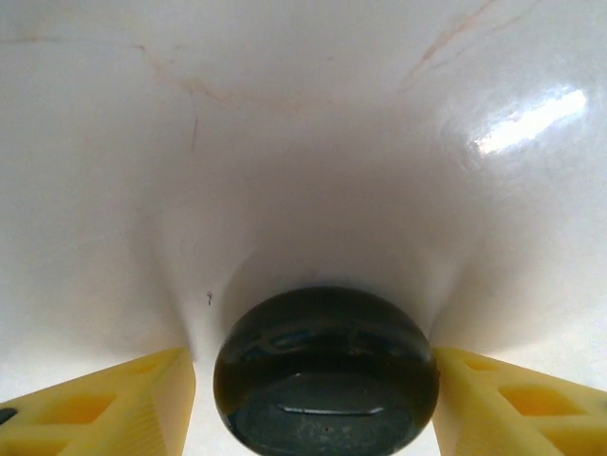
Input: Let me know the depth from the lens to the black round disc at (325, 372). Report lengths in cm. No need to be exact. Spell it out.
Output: seven centimetres
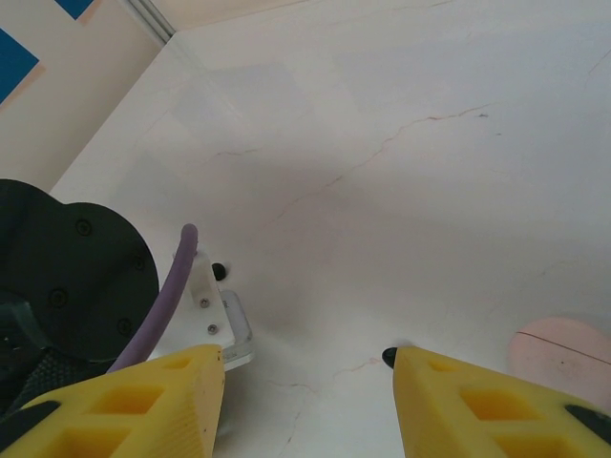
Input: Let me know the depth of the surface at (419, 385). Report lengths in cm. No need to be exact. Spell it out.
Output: seven centimetres
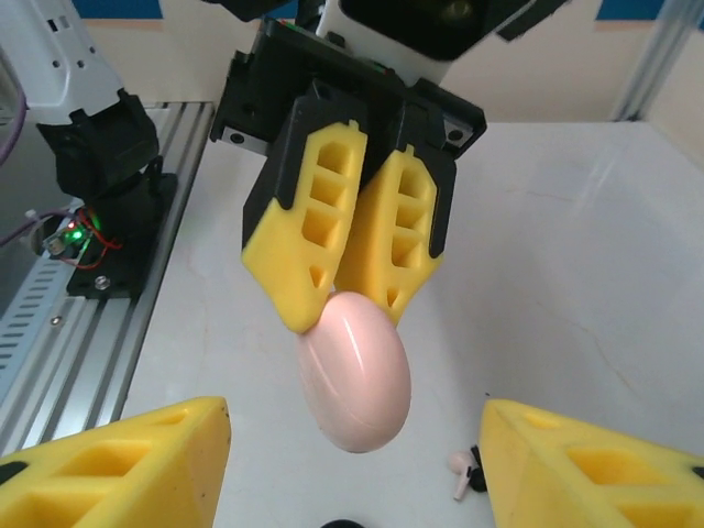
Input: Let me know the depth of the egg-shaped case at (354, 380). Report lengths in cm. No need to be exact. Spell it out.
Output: eleven centimetres
